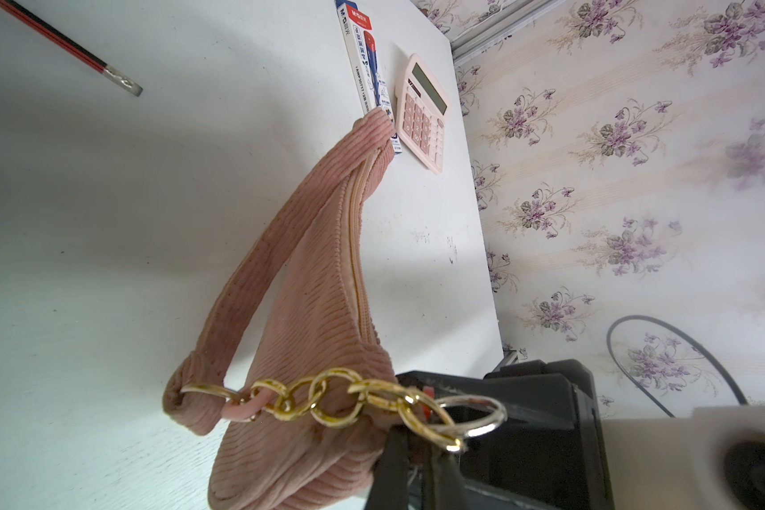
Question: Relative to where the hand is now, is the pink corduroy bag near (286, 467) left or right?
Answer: left

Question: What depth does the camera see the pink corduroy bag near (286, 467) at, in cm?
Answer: 10.6cm

